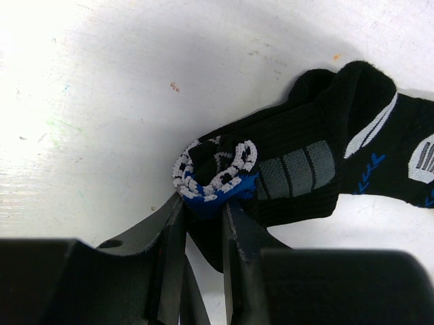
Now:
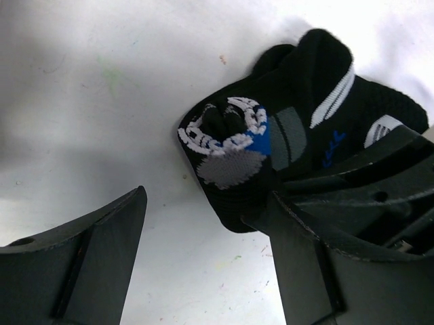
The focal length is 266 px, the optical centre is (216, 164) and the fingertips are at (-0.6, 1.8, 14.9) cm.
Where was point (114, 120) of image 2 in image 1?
[63, 164]
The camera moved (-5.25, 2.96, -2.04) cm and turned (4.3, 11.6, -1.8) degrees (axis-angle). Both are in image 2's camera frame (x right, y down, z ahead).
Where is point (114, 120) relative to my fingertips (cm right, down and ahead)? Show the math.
In image 1: (63, 164)
Lens distortion: small
Corrected for the turn = (63, 164) rotated by (-4.3, -11.6, 1.8) degrees = (-20, 179)
Disparity in x = -20 - 114 = -134 px
Pixels from centre = -20 - 216 = -236 px
Depth = (focal length * move right - pixels from centre * move ahead) / disparity = (266 * (-5.25) - (-236) * (-2.04)) / (-134) = (-1396.5 - 481.44) / (-134) = -1877.94 / (-134) = 14.0 cm
Right of the camera = (x - centre x) * depth / focal length = (114 - 216) * 14.0 / 266 = -5.4 cm
Down from the camera = (y - centre y) * depth / focal length = (120 - 164) * 14.0 / 266 = -2.3 cm
Offset = (right, down, depth) - fingertips = (-5.4, -2.3, 14.0) - (-0.6, 1.8, 14.9) = (-4.8, -4.1, -0.9) cm
Is that point where the fingertips would close? no
